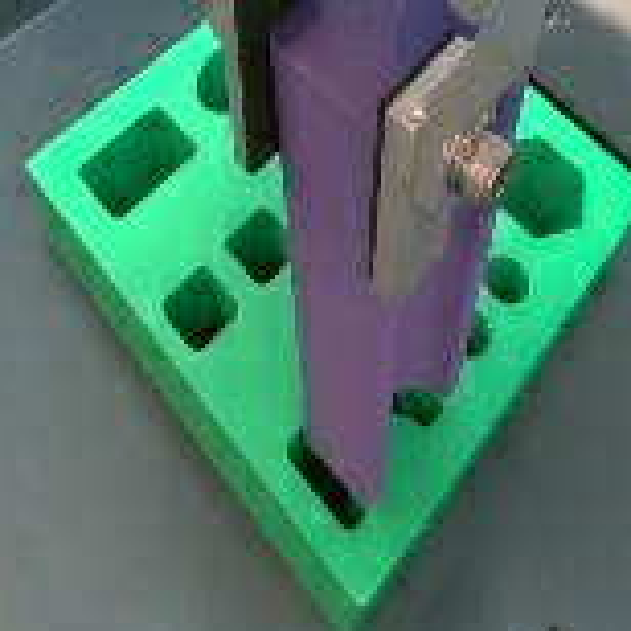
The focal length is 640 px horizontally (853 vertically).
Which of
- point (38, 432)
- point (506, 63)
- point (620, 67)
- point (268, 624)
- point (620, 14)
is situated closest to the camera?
point (620, 14)

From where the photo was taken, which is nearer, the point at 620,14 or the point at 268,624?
the point at 620,14

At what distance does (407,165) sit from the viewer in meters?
0.122

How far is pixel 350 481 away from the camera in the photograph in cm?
24.2

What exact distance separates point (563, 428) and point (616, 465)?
0.095 ft

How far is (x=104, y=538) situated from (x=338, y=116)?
0.721 ft

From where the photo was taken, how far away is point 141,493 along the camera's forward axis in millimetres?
304

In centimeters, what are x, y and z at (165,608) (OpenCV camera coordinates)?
(-6.7, 9.9, 28.3)

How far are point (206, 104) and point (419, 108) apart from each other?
0.272 meters

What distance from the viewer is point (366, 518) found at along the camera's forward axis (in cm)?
25.6

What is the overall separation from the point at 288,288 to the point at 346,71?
16.7 cm

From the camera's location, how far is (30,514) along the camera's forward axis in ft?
0.969

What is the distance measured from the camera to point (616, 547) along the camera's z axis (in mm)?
310

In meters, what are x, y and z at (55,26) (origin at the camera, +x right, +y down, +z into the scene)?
(-0.177, -0.148, 0.431)

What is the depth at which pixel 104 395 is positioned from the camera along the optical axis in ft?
1.060

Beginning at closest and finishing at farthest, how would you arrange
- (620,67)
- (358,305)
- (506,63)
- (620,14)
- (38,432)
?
(620,14) → (506,63) → (358,305) → (38,432) → (620,67)

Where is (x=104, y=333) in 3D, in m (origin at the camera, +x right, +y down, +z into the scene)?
(-0.113, 0.007, 0.338)

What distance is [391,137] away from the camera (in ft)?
0.395

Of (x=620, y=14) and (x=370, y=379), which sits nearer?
(x=620, y=14)

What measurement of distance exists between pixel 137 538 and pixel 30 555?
48mm

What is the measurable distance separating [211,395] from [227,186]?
0.288ft

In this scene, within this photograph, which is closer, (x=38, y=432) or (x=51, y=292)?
(x=38, y=432)

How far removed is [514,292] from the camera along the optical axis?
323 mm
